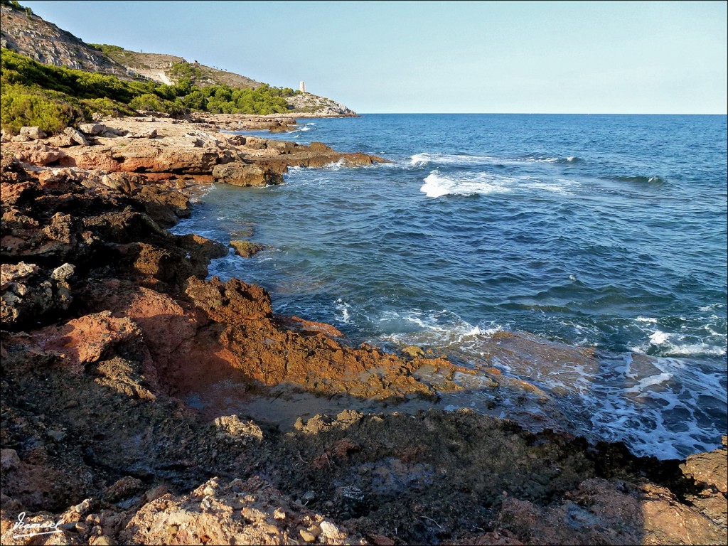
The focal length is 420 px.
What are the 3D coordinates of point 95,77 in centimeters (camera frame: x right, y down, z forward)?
(-3285, -2398, 5112)

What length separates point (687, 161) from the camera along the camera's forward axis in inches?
1741

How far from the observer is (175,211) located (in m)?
19.6

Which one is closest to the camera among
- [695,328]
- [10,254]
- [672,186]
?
[10,254]

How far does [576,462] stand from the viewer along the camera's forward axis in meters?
6.23

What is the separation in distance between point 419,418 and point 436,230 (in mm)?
15378

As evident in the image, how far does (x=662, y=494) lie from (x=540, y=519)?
2.02m

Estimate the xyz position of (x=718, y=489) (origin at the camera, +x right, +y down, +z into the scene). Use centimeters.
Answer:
(469, 287, 553)

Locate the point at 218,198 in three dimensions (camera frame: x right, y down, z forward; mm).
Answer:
(-8409, -4297, 24156)

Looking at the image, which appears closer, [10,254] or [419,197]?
[10,254]

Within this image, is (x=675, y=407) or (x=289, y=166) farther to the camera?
(x=289, y=166)

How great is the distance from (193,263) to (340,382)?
703 cm

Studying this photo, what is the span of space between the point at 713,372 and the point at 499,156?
45073 millimetres

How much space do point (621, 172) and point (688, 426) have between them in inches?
1398

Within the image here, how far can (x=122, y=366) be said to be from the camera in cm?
655

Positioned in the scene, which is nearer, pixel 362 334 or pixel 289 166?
pixel 362 334

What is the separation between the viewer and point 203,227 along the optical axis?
739 inches

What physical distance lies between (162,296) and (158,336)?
3.97 feet

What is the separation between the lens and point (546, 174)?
37.7 metres

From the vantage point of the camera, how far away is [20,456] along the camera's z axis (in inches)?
175

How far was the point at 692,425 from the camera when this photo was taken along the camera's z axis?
8.46 m

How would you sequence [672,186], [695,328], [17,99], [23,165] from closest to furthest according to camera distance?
[695,328] < [23,165] < [17,99] < [672,186]

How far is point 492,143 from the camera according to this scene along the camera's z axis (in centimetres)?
6800
